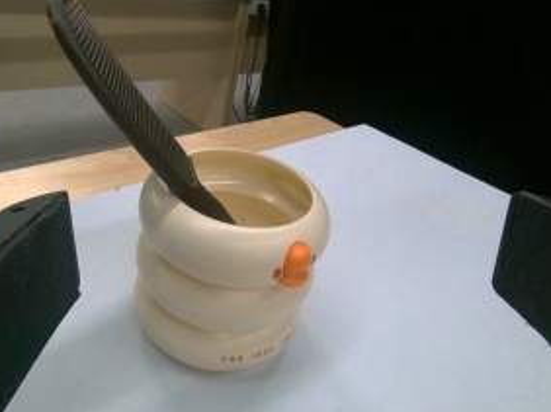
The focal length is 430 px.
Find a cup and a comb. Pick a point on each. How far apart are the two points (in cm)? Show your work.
Cup: pixel (227, 272), depth ≈ 19.5 cm
Comb: pixel (106, 77), depth ≈ 16.8 cm
Gap across the image ≈ 9.5 cm
Depth gap = 19.5 − 16.8 = 2.7 cm
Distance = √(gap across the image² + depth gap²) = √(9.5² + 2.7²) = 9.9 cm
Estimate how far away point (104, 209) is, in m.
0.353
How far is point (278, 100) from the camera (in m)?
1.513
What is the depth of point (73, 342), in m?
0.244
